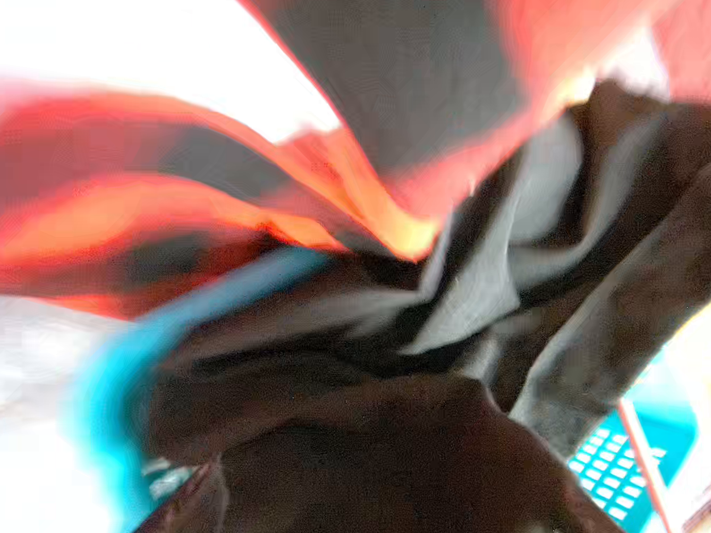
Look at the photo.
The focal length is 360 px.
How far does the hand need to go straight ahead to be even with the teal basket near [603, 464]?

about 5.0 in

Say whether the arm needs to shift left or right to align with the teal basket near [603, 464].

right

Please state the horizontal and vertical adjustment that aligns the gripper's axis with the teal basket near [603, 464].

7.2 in right, 6.6 in down

